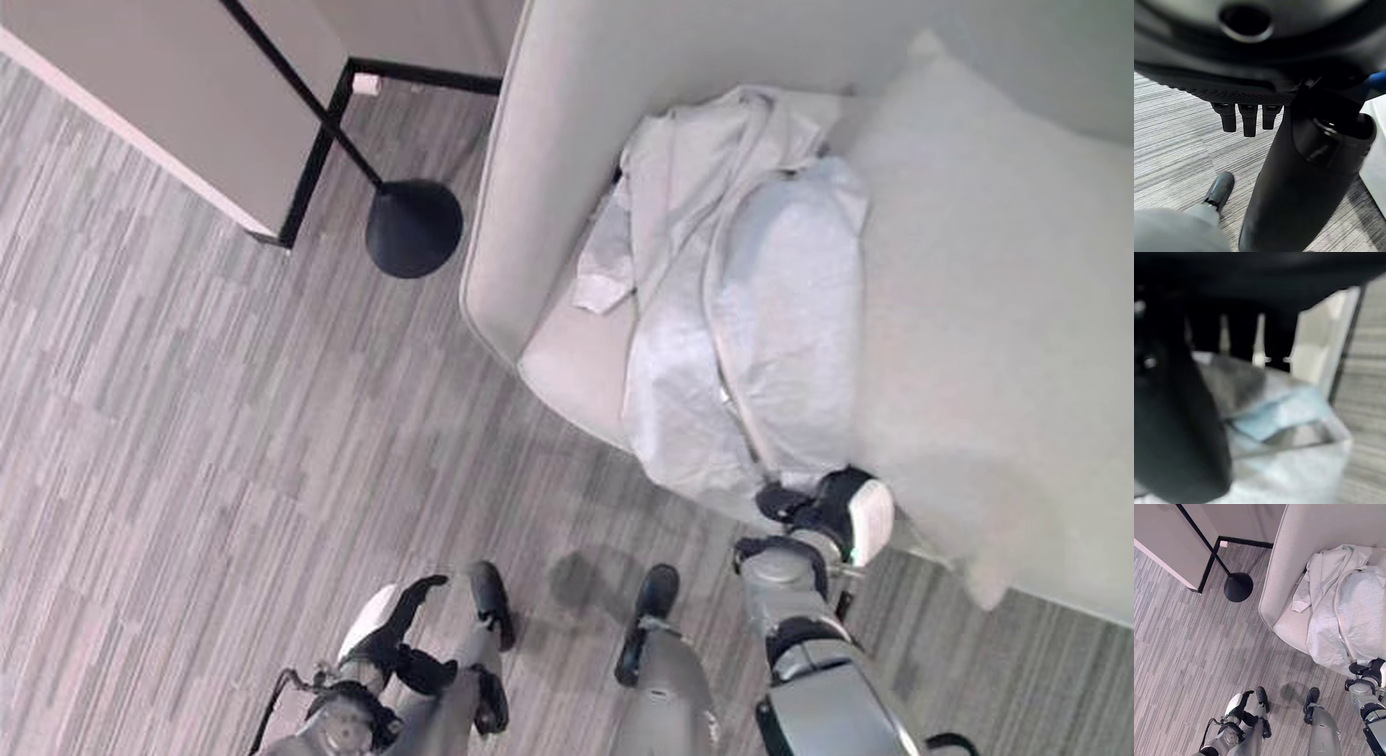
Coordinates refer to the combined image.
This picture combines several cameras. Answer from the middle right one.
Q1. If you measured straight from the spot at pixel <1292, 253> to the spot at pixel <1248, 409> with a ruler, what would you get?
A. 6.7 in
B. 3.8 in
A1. B

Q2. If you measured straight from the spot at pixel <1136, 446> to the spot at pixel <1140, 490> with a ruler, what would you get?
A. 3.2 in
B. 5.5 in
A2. A

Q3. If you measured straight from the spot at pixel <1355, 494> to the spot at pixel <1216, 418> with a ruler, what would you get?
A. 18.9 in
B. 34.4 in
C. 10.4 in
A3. A

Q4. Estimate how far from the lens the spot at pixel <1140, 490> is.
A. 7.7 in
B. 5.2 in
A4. B

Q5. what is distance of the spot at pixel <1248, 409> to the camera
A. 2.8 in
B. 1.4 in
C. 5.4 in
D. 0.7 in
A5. C

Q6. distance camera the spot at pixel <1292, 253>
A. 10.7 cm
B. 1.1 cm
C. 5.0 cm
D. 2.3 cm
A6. C

